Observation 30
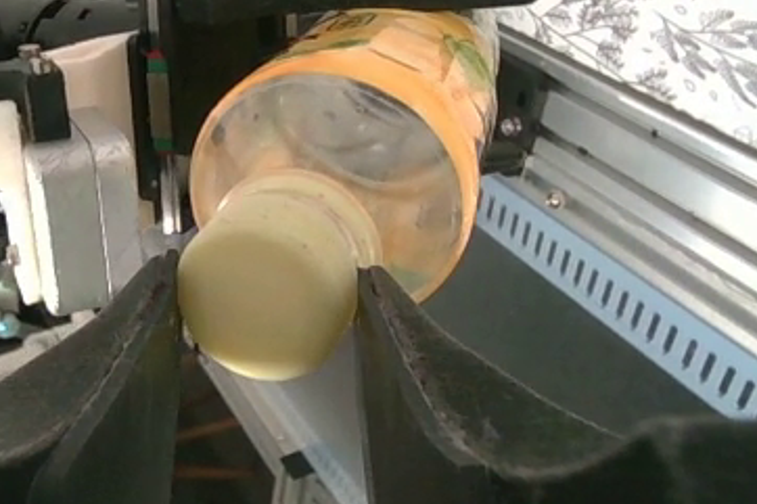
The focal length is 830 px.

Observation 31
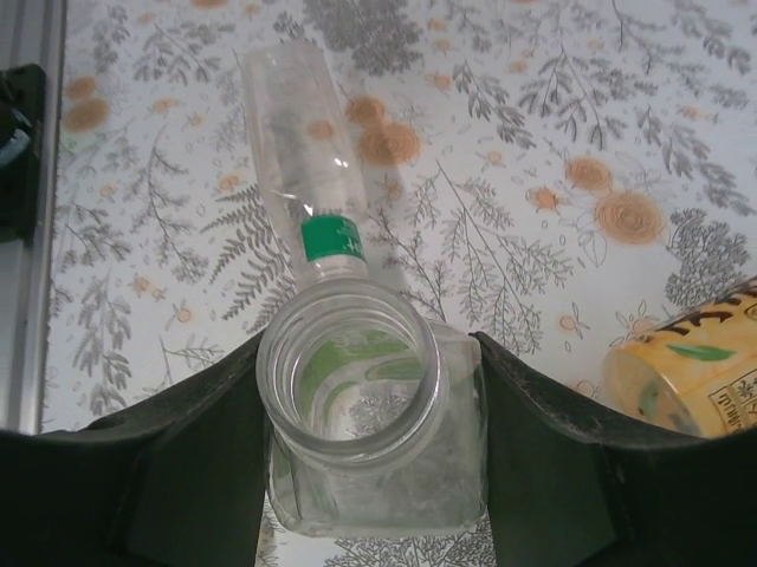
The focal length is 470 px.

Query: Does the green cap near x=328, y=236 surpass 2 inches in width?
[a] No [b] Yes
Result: [a]
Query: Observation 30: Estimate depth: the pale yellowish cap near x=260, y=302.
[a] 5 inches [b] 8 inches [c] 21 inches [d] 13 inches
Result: [a]
